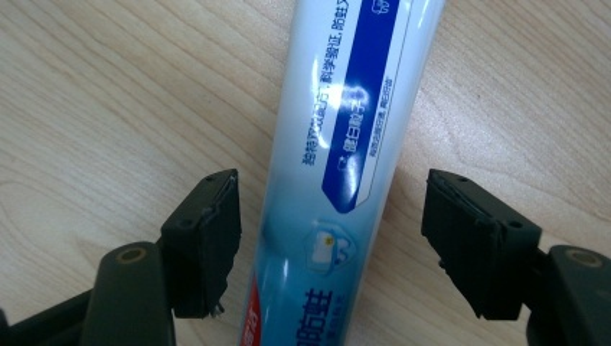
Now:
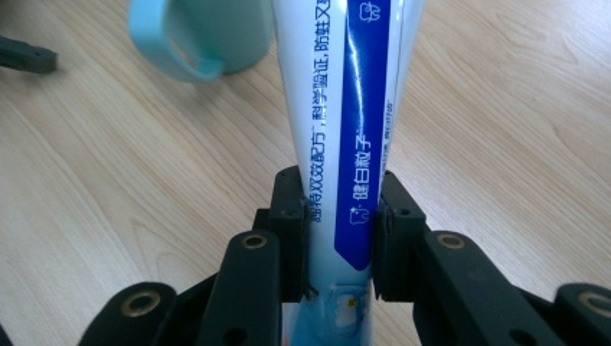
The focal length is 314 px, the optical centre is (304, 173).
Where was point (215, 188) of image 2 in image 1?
[45, 69]
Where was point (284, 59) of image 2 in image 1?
moved
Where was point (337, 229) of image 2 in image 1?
moved
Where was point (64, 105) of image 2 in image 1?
out of view
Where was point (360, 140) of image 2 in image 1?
moved
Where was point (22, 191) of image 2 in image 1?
out of view
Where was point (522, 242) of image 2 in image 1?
[542, 93]
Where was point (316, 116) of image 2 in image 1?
moved
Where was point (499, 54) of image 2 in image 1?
out of view
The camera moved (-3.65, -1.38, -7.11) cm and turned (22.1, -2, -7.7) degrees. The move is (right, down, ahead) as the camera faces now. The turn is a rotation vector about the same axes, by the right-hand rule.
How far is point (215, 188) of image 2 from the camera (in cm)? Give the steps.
Match in image 1: (45, 69)
Lens distortion: small
Without the rotation = (45, 69) rotated by (-22.1, 2, 7.7) degrees = (86, 165)
Parallax in x = 86 - 215 = -129 px
Pixels from centre = 86 - 304 = -218 px
Depth = (focal length * move right - pixels from centre * move ahead) / parallax = (314 * (-3.65) - (-218) * (-7.11)) / (-129) = (-1146.1 - 1549.98) / (-129) = -2696.08 / (-129) = 20.9 cm
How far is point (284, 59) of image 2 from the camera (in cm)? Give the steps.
Match in image 1: it moved, so can't triangulate
Estimated depth ≈ 7.7 cm
